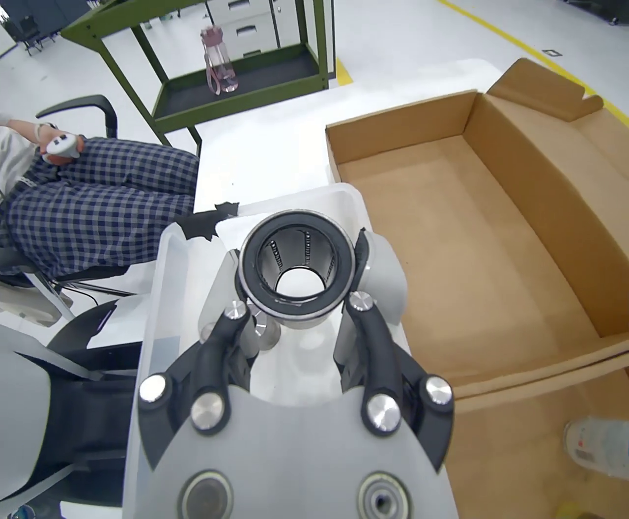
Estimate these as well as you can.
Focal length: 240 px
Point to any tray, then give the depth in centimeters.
(162, 276), 21.1 cm
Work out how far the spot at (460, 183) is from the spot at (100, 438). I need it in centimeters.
~82.9 cm.
